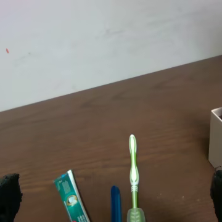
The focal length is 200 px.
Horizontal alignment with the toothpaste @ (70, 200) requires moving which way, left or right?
left

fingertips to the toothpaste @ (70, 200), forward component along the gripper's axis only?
12.3 cm

